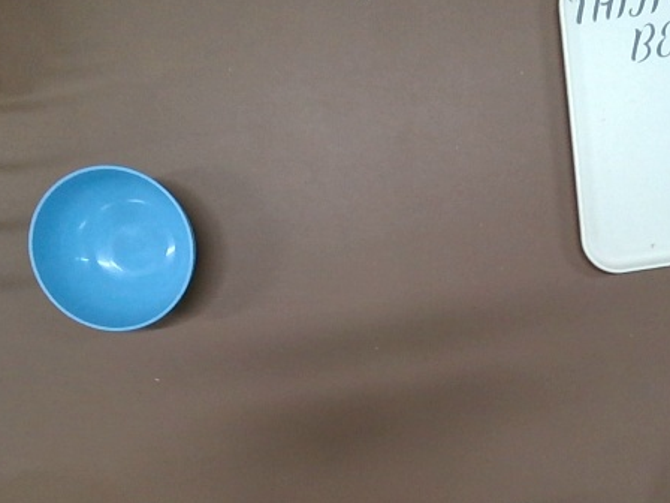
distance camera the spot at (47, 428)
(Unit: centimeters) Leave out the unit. 55.0
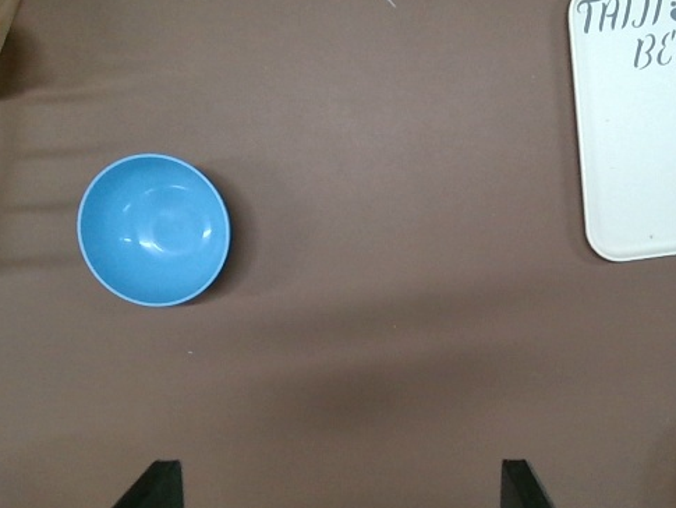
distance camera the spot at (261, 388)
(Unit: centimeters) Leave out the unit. 54.7
